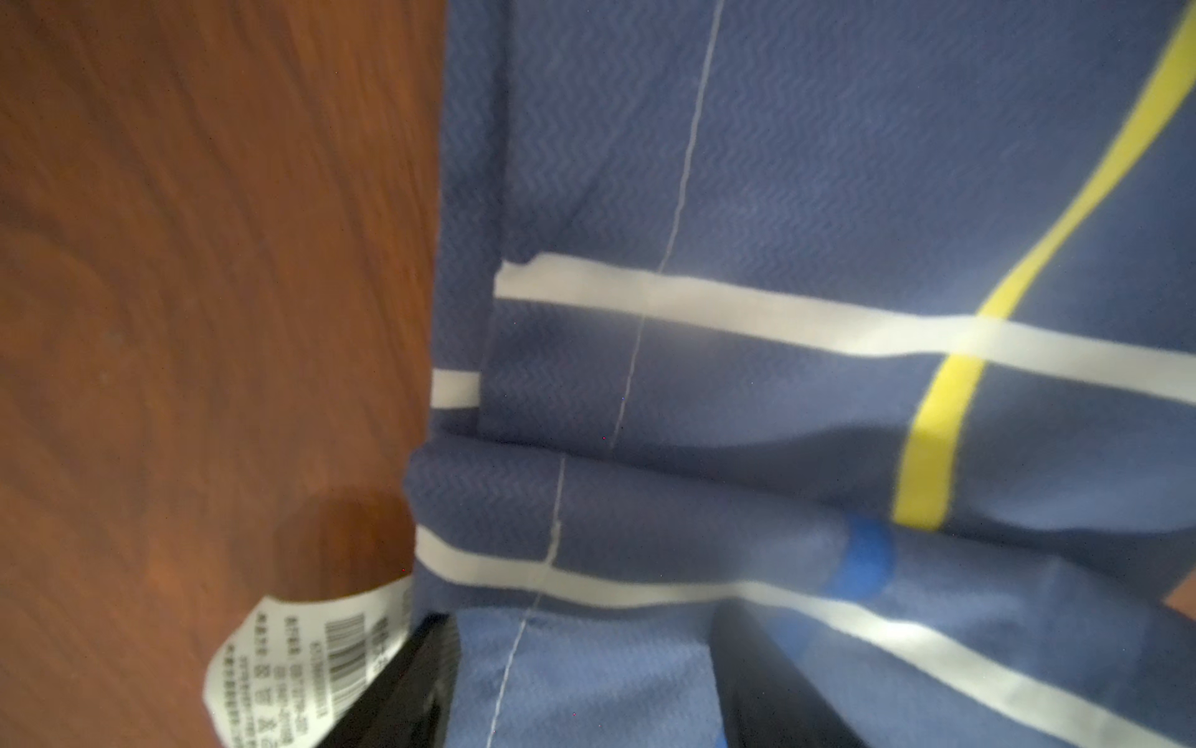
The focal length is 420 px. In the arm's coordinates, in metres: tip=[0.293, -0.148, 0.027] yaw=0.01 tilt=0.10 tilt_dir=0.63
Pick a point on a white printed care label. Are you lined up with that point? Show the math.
White printed care label: at (334, 634)
Spot straight below the gripper: (593, 612)
Error right in the image ≈ -0.067 m
Error up in the image ≈ -0.018 m
Image right, in the arm's axes = (cos(yaw), sin(yaw)) = (cos(0.01), sin(0.01)) = (1.000, 0.010)
Image up, in the arm's axes = (-sin(yaw), cos(yaw)) = (-0.010, 1.000)
Move = error right × image right + error up × image up = -0.067 × (1.000, 0.010) + (-0.018) × (-0.010, 1.000) = (-0.067, -0.019) m
Target = tip + move = (0.293, -0.148) + (-0.067, -0.019) = (0.226, -0.167) m
Distance to move = √((-0.067)² + (-0.019)²) = 0.070 m
Lined up (within 0.02 m)? 0.070 ≥ 0.02, so no
